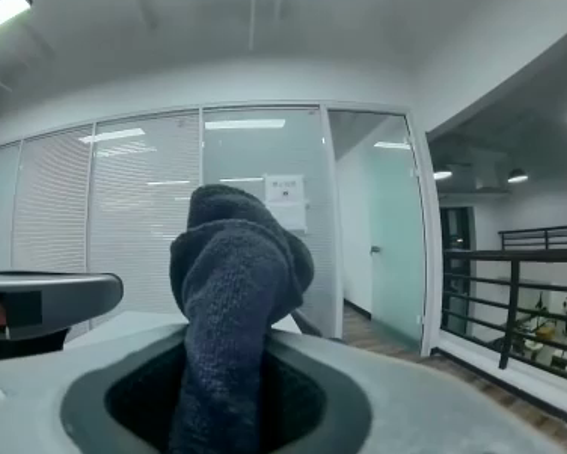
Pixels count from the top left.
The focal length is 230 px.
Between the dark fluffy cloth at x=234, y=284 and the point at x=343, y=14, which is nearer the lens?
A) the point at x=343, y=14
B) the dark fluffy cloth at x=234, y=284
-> B
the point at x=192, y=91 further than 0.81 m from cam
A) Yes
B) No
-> A
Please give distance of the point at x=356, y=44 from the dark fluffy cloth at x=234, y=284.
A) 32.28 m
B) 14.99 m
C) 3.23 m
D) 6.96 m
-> C
